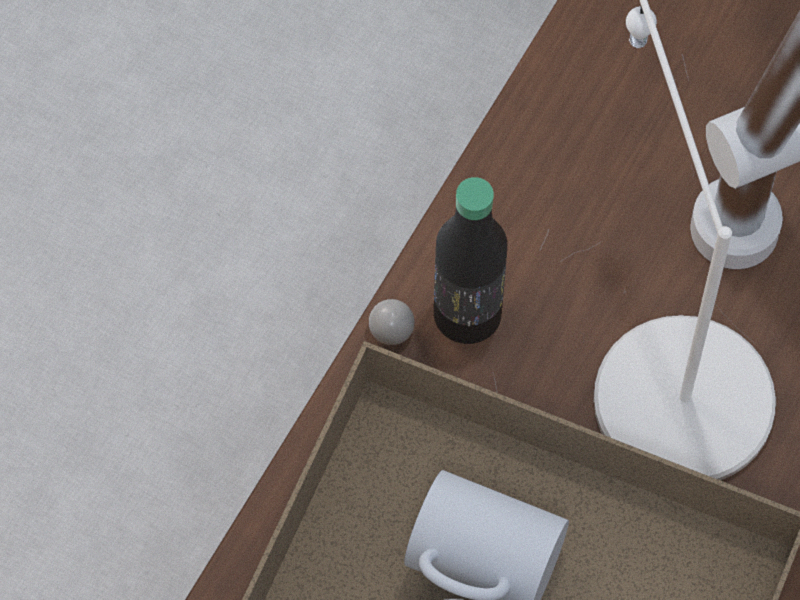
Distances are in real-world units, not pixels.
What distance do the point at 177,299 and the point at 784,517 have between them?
1267mm

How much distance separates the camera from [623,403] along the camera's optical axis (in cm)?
247.0

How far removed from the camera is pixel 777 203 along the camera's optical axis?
2530 millimetres

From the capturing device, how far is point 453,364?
2500mm

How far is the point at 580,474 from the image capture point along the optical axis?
8.054 ft

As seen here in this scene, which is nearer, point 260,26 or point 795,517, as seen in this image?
point 795,517

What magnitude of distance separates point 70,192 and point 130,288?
0.501 feet

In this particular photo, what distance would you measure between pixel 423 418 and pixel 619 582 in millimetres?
222

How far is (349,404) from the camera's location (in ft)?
8.035

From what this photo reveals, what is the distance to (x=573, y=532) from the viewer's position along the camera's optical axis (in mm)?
2433

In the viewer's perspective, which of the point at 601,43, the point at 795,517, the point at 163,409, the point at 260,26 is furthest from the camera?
the point at 260,26

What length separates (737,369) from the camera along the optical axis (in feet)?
8.150

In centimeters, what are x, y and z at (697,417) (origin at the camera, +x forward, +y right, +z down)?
(246.5, 25.5, 10.1)

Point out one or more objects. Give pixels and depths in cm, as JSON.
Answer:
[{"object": "bottle", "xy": [470, 267], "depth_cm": 237.5}, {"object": "bulb", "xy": [638, 27], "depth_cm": 220.9}]

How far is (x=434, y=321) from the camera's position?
2517mm

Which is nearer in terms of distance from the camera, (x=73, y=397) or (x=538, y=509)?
(x=538, y=509)

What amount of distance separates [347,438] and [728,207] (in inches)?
15.10

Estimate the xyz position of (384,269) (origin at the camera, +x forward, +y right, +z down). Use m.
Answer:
(3.503, -0.019, -0.037)
